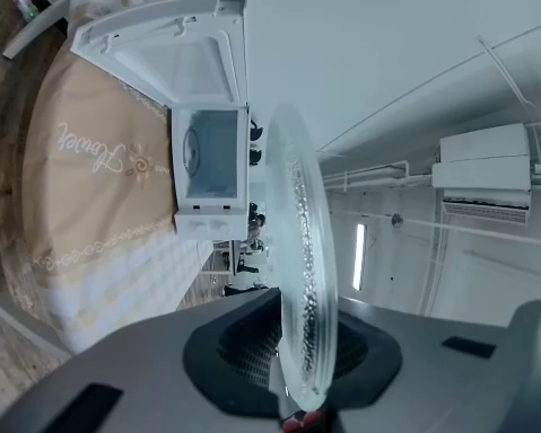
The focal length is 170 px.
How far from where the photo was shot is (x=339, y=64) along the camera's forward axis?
0.76m

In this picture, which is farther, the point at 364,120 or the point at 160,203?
the point at 364,120

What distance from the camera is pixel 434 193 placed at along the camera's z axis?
5.627 feet

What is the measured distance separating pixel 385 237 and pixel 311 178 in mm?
3720

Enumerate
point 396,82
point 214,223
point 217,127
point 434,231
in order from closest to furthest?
1. point 214,223
2. point 217,127
3. point 396,82
4. point 434,231

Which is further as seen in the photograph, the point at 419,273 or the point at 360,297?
the point at 360,297

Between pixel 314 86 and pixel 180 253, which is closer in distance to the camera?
pixel 180 253

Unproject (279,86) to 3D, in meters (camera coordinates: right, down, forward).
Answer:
(0.046, -0.973, 1.073)

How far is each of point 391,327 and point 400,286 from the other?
11.991ft

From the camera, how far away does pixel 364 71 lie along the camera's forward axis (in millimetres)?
775

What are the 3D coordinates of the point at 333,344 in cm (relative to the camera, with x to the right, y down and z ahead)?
(2.9, 6.3, 6.8)

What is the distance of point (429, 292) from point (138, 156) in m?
3.23

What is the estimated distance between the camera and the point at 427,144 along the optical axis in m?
1.64

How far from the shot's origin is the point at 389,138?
1.82 meters

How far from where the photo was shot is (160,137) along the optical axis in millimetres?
421

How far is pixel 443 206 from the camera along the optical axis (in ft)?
4.16

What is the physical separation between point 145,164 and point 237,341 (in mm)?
447

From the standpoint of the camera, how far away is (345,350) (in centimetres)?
6.5

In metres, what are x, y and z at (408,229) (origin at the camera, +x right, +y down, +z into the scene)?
(2.422, 0.253, 2.440)

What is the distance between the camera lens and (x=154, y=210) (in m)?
0.41

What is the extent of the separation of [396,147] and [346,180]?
1.11 m

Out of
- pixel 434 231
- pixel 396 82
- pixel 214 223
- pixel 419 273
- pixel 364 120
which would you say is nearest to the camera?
pixel 214 223

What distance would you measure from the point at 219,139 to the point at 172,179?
11.81 inches
